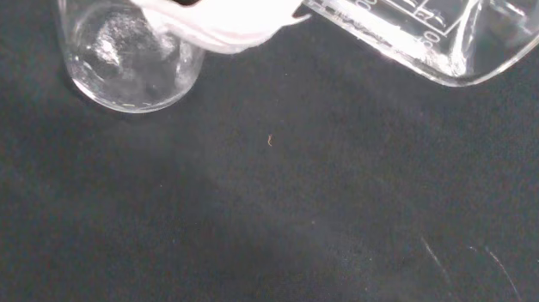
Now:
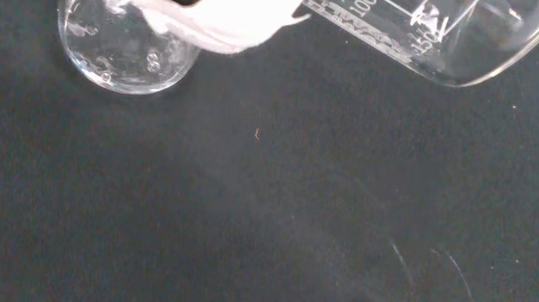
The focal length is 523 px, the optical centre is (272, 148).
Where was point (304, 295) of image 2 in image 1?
out of view
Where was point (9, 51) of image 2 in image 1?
[18, 82]
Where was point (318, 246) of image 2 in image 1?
[343, 251]
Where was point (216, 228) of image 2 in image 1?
[233, 240]
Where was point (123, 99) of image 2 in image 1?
[131, 118]
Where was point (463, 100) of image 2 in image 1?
[491, 86]
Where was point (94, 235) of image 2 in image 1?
[109, 255]
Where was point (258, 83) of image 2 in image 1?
[267, 89]
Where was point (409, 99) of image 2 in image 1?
[431, 90]
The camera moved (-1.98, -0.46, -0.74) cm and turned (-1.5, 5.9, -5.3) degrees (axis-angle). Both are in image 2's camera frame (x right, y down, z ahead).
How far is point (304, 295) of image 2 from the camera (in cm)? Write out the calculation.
Same point in image 1: out of view, so can't triangulate
Depth by eye ~ 25.5 cm
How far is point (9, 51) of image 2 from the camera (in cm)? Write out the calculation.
Same point in image 1: (18, 82)
Lens distortion: small
Corrected for the turn = (18, 82) rotated by (1.5, -5.9, 5.3) degrees = (-45, 37)
Parallax in x = -45 - 9 = -54 px
Pixels from centre = -45 - 272 = -317 px
Depth = (focal length * move right - pixels from centre * move ahead) / parallax = (523 * (-1.98) - (-317) * (-0.74)) / (-54) = (-1035.54 - 234.58) / (-54) = -1270.12 / (-54) = 23.5 cm
